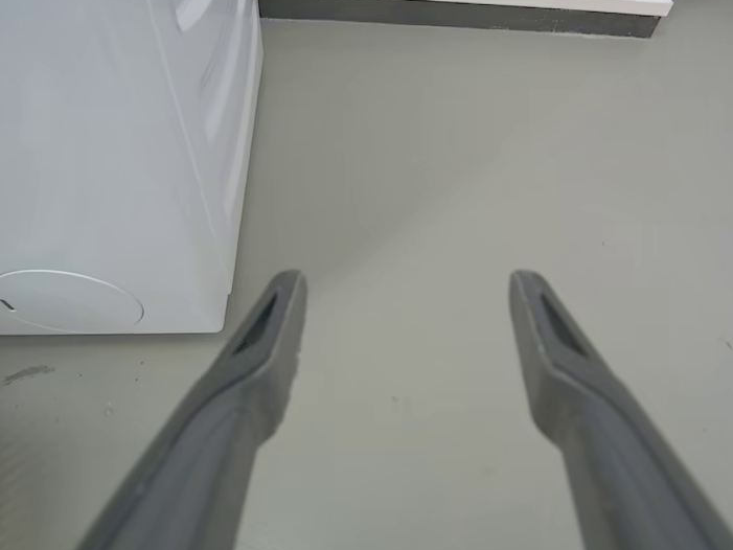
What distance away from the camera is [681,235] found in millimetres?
626

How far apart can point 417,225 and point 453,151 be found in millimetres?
143

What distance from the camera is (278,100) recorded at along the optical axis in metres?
0.739

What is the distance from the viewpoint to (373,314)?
0.548 m

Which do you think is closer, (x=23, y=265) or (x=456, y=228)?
(x=23, y=265)

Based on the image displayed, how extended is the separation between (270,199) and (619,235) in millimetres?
432

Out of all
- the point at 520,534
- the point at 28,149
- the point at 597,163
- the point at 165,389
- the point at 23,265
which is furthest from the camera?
the point at 597,163

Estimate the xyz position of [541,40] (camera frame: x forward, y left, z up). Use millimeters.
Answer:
(857, -300, 405)

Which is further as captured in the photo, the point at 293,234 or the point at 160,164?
the point at 293,234

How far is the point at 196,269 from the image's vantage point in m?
0.408

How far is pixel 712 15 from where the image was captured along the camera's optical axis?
945 mm

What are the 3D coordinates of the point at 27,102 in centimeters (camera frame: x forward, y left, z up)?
(26.7, 17.2, 8.8)

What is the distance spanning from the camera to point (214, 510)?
0.068 metres

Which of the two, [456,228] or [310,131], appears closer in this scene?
[456,228]

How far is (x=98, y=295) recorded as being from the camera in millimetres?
431

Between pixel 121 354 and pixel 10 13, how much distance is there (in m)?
0.349

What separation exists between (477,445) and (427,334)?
0.121 metres

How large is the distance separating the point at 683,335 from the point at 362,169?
1.391ft

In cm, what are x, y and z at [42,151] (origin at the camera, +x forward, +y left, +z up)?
(29.5, 18.1, 7.0)

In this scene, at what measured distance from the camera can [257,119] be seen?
71.5cm

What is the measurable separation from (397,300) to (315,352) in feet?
0.343

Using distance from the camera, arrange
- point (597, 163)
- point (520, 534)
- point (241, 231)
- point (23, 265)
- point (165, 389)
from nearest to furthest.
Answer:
point (23, 265)
point (520, 534)
point (165, 389)
point (241, 231)
point (597, 163)

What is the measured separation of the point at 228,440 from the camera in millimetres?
75
